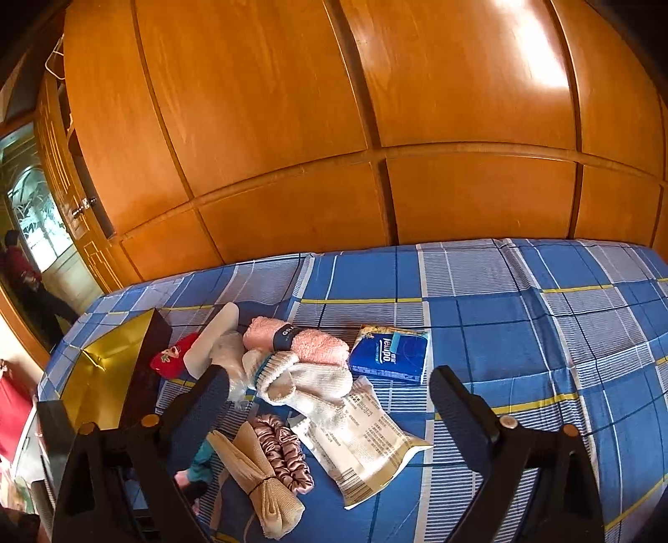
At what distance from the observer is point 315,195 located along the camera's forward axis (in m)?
0.426

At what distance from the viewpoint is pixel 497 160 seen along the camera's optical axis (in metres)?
0.309

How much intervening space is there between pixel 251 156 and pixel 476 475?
52.7 centimetres

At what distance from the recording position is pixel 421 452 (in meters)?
0.176

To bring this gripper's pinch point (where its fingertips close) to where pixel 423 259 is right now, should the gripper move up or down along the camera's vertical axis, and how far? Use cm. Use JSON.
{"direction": "up", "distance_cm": 8.5}

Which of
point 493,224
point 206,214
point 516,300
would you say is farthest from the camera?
point 206,214

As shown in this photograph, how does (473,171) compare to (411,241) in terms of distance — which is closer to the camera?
(473,171)

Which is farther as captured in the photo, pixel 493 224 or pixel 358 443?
pixel 493 224

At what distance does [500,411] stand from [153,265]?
83.7 cm

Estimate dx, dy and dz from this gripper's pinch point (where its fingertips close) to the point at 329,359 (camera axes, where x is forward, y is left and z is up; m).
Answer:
(0.102, 0.000, -0.026)

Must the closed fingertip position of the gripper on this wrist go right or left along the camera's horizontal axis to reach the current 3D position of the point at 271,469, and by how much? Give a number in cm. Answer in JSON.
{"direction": "left", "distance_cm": 4.6}

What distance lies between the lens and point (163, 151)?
40.1 centimetres

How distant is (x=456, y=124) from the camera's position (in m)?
0.294

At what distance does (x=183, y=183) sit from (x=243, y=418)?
477 mm

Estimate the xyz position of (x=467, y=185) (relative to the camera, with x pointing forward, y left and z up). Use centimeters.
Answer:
(35.3, -22.8, 17.5)

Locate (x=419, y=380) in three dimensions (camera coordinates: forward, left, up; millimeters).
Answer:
(221, -85, -84)

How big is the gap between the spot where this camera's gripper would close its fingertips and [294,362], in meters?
0.102

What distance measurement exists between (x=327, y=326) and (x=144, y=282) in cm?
73.4

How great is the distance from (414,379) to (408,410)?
0.099ft

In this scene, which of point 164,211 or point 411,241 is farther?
point 164,211

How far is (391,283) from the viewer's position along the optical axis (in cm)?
35.1

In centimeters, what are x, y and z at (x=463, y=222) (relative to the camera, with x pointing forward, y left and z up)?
(39.5, -23.5, 12.2)

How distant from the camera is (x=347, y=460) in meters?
0.168

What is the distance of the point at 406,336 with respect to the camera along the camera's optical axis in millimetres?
247

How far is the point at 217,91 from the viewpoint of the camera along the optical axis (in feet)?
1.029

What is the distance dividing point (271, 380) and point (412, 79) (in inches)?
16.76

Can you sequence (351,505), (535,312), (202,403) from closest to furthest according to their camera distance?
(202,403) → (351,505) → (535,312)
